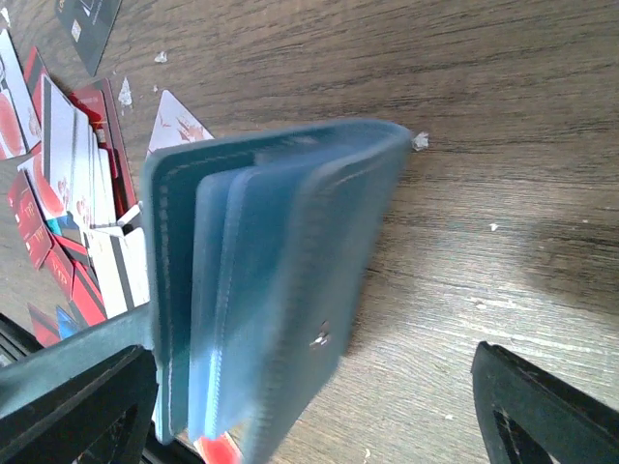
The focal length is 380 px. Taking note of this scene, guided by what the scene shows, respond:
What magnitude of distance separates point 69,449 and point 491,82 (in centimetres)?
12.9

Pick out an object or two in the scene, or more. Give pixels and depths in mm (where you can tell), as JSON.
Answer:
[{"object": "holder", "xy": [280, 280]}, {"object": "dark card", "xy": [89, 21], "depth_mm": 217}]

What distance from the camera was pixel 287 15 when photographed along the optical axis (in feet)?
0.456

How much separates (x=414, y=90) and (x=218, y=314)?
0.295 ft

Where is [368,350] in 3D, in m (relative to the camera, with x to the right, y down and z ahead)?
(0.025, 0.050, 0.158)

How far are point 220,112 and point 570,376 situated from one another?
167 millimetres

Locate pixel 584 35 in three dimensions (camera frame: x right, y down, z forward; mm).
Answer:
(68, -48, 91)

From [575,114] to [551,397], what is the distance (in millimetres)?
72

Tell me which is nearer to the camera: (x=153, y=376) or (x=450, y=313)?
(x=153, y=376)

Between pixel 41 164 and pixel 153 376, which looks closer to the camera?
pixel 153 376

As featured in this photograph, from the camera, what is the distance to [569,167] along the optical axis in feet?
0.328

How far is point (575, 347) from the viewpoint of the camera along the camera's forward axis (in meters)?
0.110

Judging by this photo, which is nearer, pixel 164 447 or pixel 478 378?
pixel 478 378

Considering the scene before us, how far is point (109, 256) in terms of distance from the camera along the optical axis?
0.260 m

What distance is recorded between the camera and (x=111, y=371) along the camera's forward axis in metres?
0.077

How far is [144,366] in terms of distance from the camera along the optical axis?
9.0cm

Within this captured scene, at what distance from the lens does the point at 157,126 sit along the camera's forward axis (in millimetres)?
204

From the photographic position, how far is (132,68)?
0.205 m
